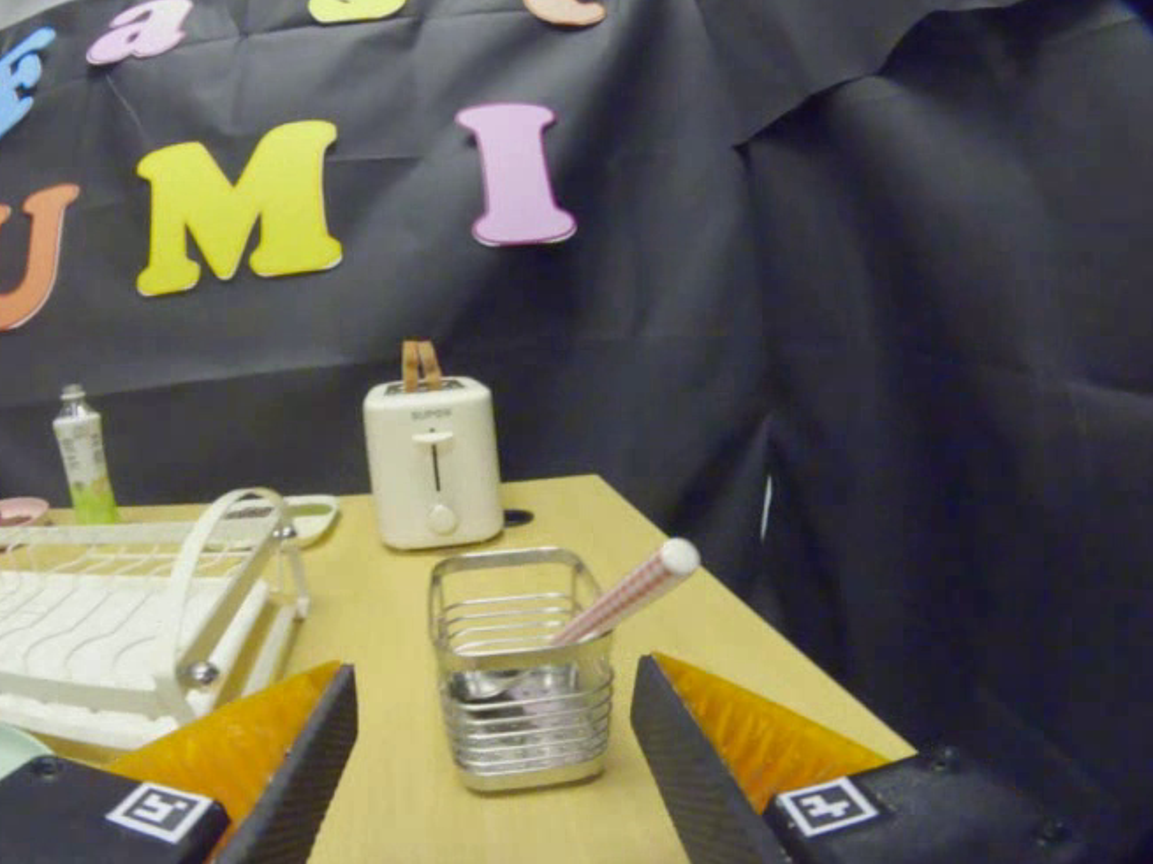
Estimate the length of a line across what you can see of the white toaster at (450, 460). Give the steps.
Actual size: about 11.9 cm
Opposite edges: (370, 469), (496, 456)
Size in the image = sqrt((496 - 370)^2 + (469 - 456)^2) = 127 px
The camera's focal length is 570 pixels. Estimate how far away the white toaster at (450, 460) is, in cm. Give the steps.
Distance = focal length * actual size / size in the image = 570 * 11.9 / 127 = 53.4 cm
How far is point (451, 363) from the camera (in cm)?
84.2
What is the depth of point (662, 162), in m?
0.826
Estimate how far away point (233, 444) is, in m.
0.810
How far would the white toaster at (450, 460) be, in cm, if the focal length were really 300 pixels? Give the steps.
Distance = focal length * actual size / size in the image = 300 * 11.9 / 127 = 28.1 cm
